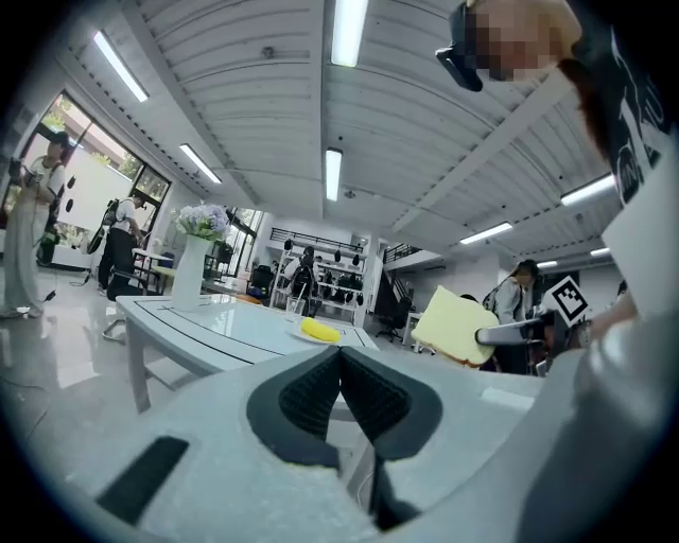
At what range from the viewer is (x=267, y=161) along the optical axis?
2.492m

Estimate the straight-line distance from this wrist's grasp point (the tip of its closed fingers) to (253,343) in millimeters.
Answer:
365

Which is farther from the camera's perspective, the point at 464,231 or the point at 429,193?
the point at 464,231

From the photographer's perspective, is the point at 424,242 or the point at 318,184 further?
the point at 424,242

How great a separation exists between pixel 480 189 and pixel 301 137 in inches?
113.66

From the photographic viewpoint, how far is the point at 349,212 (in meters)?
3.972

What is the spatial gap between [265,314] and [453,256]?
17.931 ft

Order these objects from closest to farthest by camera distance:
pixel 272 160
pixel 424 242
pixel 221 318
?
pixel 221 318, pixel 272 160, pixel 424 242

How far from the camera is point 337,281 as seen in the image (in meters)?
3.616

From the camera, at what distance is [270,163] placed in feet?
8.347

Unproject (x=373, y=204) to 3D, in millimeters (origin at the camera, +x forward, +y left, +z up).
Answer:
(3363, -760, 1419)

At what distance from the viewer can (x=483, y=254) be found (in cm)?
379.0

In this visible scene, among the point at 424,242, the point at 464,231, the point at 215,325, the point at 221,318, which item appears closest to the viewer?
the point at 215,325

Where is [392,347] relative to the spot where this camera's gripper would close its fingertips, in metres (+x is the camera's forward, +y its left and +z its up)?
(2.975, -1.096, -1.620)

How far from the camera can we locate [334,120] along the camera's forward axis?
157.4cm

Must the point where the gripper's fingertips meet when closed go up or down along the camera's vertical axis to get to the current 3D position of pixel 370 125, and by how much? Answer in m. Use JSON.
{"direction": "up", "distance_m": 1.808}

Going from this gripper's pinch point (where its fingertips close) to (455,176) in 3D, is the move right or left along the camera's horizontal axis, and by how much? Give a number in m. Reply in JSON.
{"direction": "right", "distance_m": 1.663}

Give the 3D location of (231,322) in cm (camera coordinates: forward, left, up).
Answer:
(43.8, 34.1, -17.4)

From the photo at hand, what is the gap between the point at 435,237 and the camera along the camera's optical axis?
13.495ft

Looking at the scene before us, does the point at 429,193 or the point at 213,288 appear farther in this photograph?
the point at 213,288

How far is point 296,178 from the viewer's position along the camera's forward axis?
2.932 m

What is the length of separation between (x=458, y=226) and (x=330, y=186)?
309.2 centimetres

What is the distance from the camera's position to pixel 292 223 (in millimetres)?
5044

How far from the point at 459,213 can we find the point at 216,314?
3901 millimetres

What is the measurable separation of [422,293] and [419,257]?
1.494 metres

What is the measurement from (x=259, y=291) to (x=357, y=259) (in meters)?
2.330

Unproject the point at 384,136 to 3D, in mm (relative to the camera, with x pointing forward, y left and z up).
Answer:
(1673, -577, 1695)
